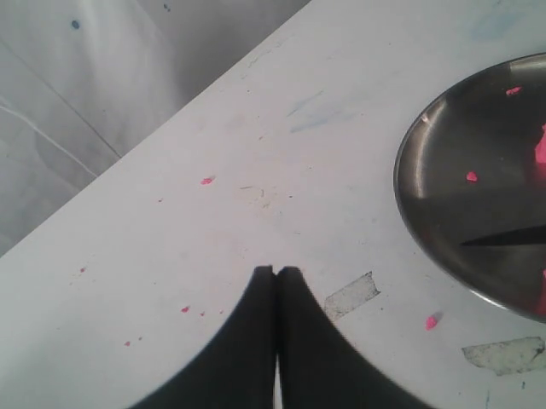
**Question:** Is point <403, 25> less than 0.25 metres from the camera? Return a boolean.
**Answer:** False

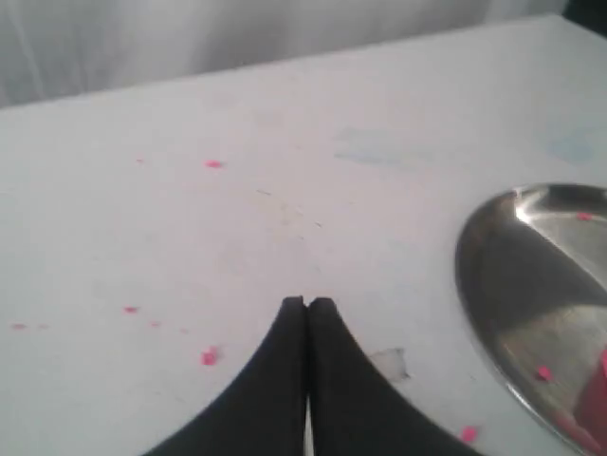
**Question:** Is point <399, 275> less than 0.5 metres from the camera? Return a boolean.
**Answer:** True

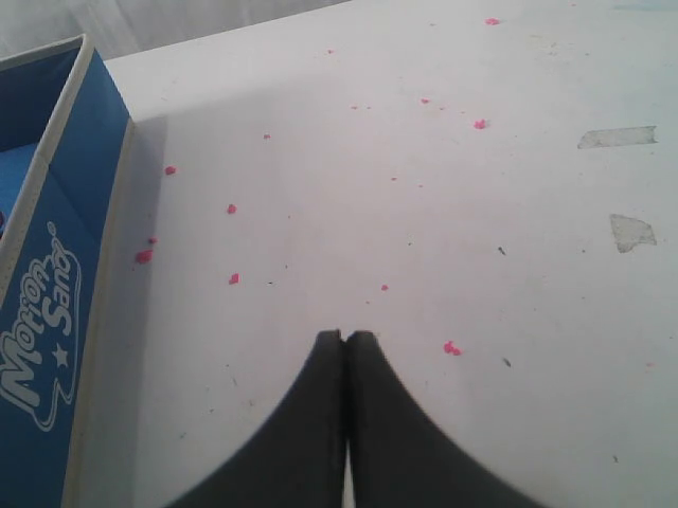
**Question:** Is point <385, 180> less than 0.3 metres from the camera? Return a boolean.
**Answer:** False

